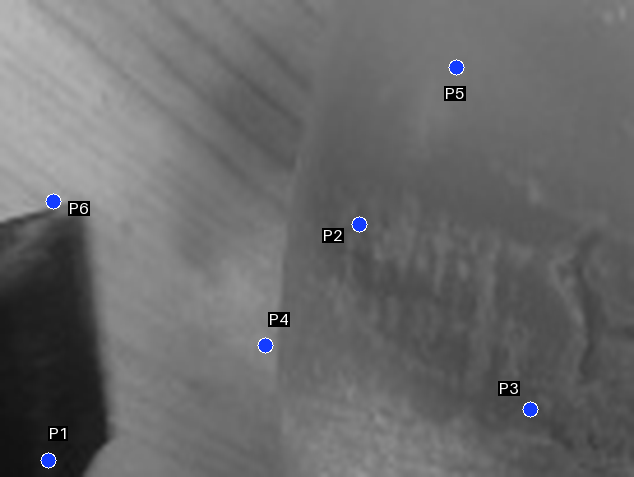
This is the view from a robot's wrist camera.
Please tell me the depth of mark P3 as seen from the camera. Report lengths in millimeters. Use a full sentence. Relative to the camera, mark P3 sits at a depth of 77 mm.
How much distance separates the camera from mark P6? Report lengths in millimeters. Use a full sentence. The camera is separated from mark P6 by 114 mm.
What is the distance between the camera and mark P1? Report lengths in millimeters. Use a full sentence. Along the camera's viewing axis, mark P1 is 83 mm out.
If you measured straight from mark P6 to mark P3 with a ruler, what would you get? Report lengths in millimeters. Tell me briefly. Straight-line distance, mark P6 to mark P3: 60 mm.
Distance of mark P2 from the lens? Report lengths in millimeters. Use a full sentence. The distance between the lens and mark P2 is 77 mm.
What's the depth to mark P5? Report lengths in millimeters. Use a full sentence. From the lens, mark P5 is about 71 mm away.
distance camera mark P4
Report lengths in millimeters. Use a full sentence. Mark P4 is at a depth of 116 mm.
